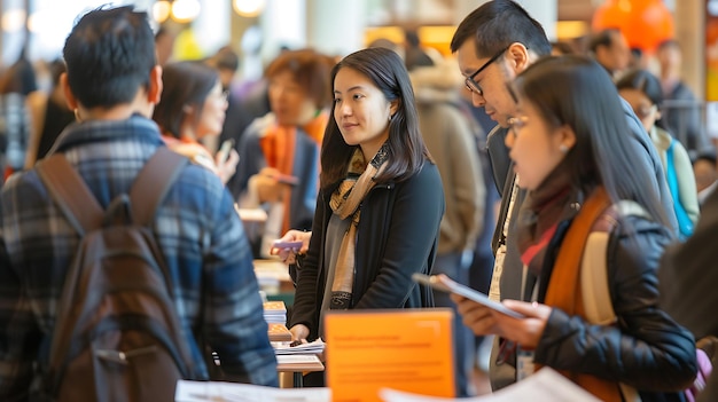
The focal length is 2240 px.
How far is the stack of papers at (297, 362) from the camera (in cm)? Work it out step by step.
Edges: (276, 366), (323, 365)
Physical size ≈ 11.8 cm
Apparent size = √((323 - 276)² + (366 - 365)²) = 47 px
Distance from the camera = focal length × physical size / apparent size = 2240 × 11.8 / 47 = 562.4 cm
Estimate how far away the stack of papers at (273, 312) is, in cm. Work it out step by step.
Edges: (275, 300), (275, 323)
Physical size ≈ 6.9 cm
Apparent size = 323 - 300 = 23 px
Distance from the camera = focal length × physical size / apparent size = 2240 × 6.9 / 23 = 672.0 cm
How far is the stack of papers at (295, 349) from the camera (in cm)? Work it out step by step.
Edges: (273, 347), (324, 346)
Physical size ≈ 13.5 cm
Apparent size = √((324 - 273)² + (347 - 346)²) = 51 px
Distance from the camera = focal length × physical size / apparent size = 2240 × 13.5 / 51 = 592.9 cm
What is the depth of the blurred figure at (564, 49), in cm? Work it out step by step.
Edges: (551, 52), (574, 50)
Physical size ≈ 10.2 cm
Apparent size = √((574 - 551)² + (52 - 50)²) = 23 px
Distance from the camera = focal length × physical size / apparent size = 2240 × 10.2 / 23 = 993.4 cm
